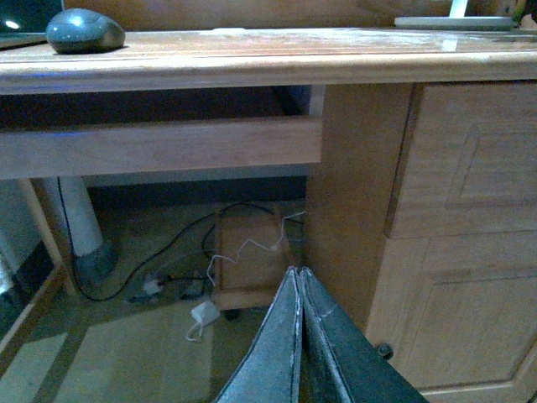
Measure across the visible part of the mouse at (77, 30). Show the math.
Real size ≈ 7.7 cm
Edge pixels: (45, 32), (121, 28)
Size in pixels = sqrt((121 - 45)^2 + (32 - 28)^2) = 76 px
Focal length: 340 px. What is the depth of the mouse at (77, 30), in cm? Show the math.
Depth = focal length * real size / size in pixels = 340 * 7.7 / 76 = 34.4 cm
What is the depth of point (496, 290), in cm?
52.6
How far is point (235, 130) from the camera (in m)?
0.336
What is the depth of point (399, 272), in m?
0.485
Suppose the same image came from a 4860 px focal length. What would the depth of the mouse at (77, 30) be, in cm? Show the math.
Depth = focal length * real size / size in pixels = 4860 * 7.7 / 76 = 492.4 cm
